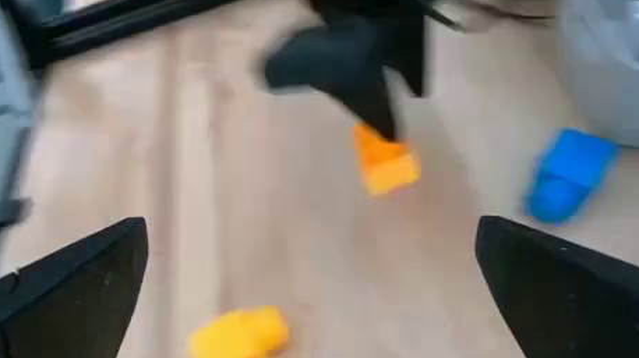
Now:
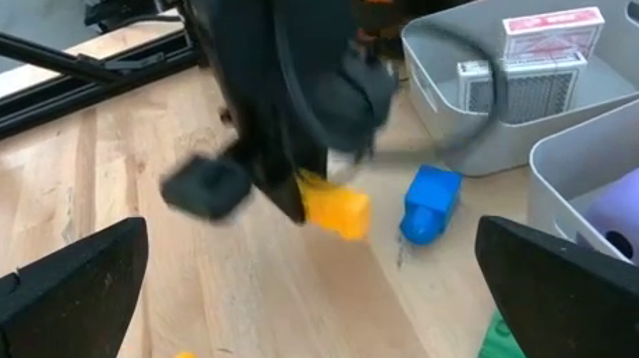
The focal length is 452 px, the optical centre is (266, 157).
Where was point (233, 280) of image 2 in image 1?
[321, 232]
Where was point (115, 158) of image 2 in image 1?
[198, 82]
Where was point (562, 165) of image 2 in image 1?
out of view
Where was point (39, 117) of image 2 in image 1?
[122, 31]
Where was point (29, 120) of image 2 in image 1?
[113, 33]
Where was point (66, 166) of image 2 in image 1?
[148, 86]
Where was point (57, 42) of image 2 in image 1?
out of view
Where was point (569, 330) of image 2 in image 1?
on the gripper
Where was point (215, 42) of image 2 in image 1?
moved
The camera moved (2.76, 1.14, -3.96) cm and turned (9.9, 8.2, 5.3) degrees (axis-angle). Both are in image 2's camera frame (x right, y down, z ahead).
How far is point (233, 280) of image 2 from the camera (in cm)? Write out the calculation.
Match in image 1: (321, 232)
Lens distortion: small
Corrected for the turn = (321, 232) rotated by (-9.9, -8.2, -5.3) degrees = (268, 312)
Parallax in x = 268 - 233 = 35 px
Pixels from centre = 268 - 266 = 2 px
Depth = (focal length * move right - pixels from centre * move ahead) / parallax = (452 * 2.76 - 2 * (-3.96)) / 35 = (1247.52 - (-7.92)) / 35 = 1255.44 / 35 = 35.9 cm
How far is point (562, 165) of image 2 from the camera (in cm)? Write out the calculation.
Match in image 1: out of view, so can't triangulate
Estimated depth ≈ 30.3 cm
